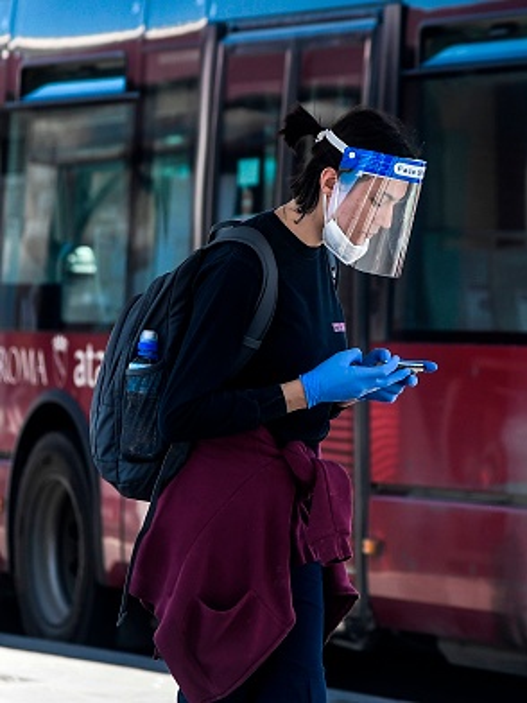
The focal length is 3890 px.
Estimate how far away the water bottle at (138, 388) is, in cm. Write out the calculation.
Endpoints: (142, 330), (140, 462)
True size ≈ 25.2 cm
Apparent size = √((142 - 140)² + (462 - 330)²) = 132 px
Depth = focal length · true size / apparent size = 3890 · 25.2 / 132 = 742.6 cm
